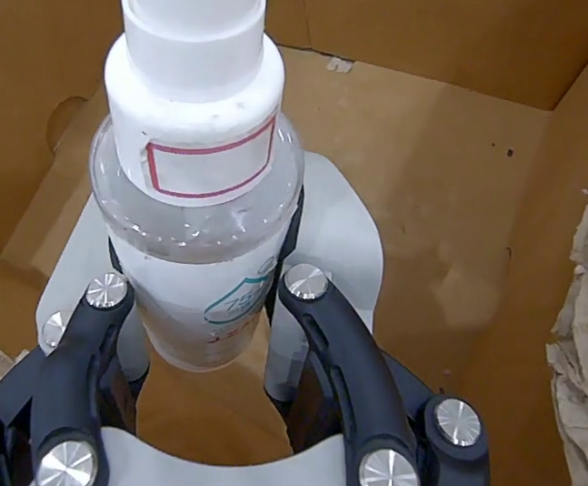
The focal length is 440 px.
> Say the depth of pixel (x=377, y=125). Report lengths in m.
0.268 m
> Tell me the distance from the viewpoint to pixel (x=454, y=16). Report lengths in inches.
8.3 in
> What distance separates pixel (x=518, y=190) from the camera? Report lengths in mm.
247 mm
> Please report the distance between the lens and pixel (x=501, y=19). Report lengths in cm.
20.3 cm
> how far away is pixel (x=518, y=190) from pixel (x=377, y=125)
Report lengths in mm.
87 mm
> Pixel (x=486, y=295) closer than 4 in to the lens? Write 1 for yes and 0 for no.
0
